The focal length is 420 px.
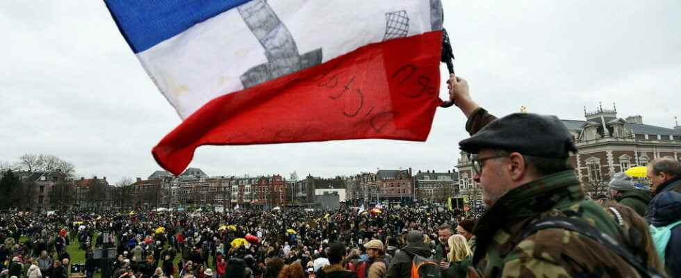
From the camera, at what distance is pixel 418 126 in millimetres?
3830

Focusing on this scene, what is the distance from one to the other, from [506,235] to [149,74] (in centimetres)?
327

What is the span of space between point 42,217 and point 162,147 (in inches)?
2403

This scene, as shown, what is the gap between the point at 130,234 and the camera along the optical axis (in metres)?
27.3

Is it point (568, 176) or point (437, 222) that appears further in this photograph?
point (437, 222)

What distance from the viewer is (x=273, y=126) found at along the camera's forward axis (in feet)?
12.2

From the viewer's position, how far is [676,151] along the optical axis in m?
72.9

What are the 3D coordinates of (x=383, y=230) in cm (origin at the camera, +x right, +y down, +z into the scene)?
(258, 543, 2467)

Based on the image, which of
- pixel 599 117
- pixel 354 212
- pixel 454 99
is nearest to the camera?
pixel 454 99

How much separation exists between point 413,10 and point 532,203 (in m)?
2.98

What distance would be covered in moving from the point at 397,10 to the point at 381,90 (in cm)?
79

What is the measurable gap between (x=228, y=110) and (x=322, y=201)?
68.8m

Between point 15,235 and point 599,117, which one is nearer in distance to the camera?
point 15,235

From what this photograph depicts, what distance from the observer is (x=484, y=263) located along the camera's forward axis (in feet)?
4.98

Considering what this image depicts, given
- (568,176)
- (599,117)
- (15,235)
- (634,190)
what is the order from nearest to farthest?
(568,176)
(634,190)
(15,235)
(599,117)

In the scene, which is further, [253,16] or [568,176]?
[253,16]

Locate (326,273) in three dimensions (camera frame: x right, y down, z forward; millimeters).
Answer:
(-181, 1796, 5551)

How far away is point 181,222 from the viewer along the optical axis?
38.3 meters

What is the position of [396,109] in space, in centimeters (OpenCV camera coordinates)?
(52, -28, 388)

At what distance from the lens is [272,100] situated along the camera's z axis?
386 centimetres

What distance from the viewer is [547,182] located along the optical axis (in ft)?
4.72

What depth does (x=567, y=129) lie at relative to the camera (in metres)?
1.66

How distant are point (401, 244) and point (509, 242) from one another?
16683 mm
